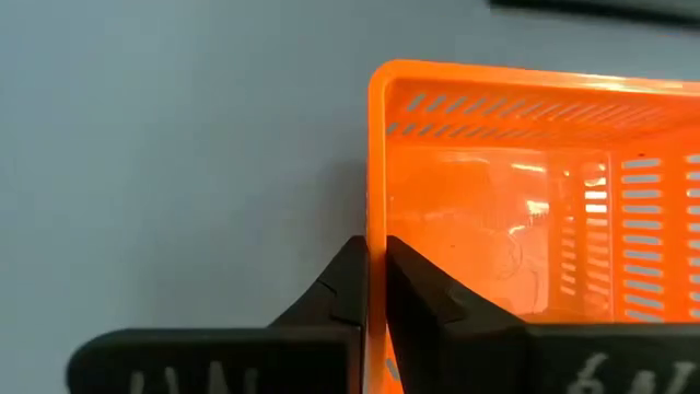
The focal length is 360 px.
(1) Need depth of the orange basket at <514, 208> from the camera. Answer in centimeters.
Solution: 16.7 cm
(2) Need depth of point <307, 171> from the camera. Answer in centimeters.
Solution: 15.7 cm
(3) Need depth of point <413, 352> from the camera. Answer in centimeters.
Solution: 7.5 cm
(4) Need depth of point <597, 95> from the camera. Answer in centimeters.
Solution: 11.2 cm
